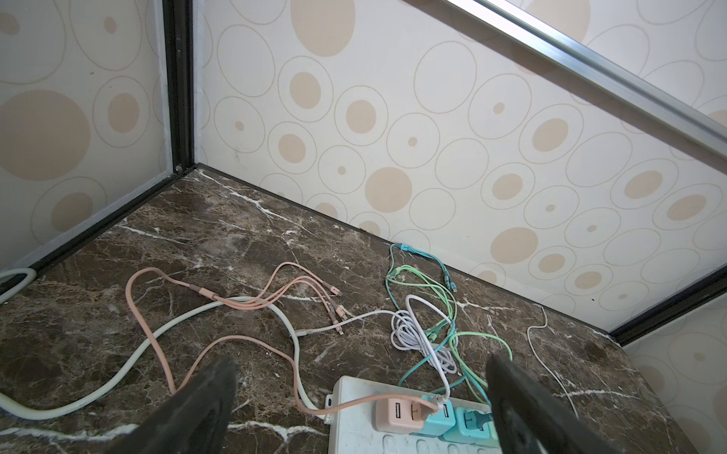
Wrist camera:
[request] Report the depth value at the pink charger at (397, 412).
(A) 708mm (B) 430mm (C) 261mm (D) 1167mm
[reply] C
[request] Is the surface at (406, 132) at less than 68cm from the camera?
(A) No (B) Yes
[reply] B
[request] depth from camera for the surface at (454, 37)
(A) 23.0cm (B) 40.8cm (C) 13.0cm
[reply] B
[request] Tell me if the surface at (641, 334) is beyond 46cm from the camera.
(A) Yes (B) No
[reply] A
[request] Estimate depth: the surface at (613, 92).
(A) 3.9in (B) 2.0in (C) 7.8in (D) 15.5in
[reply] D
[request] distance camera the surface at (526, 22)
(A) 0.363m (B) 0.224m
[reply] A
